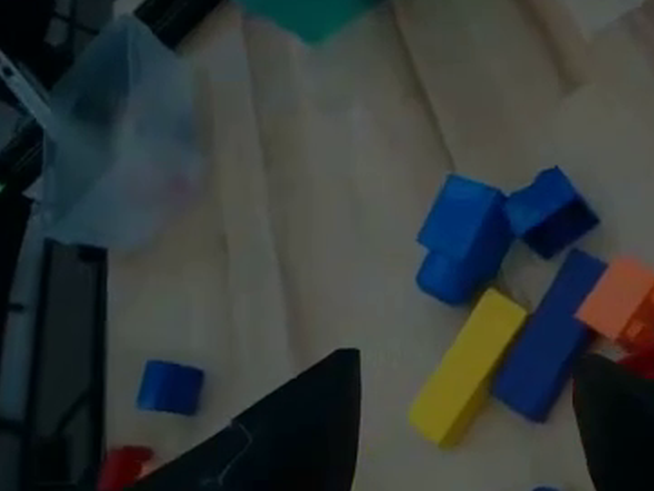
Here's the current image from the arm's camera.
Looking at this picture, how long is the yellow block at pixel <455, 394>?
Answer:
At its longest, the yellow block at pixel <455, 394> measures roughly 0.074 m.
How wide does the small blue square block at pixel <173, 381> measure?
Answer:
From the image, the width of the small blue square block at pixel <173, 381> is estimated at 0.036 m.
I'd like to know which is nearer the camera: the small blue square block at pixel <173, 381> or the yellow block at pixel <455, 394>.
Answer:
For the small blue square block at pixel <173, 381> versus the yellow block at pixel <455, 394>, closer to the camera is the yellow block.
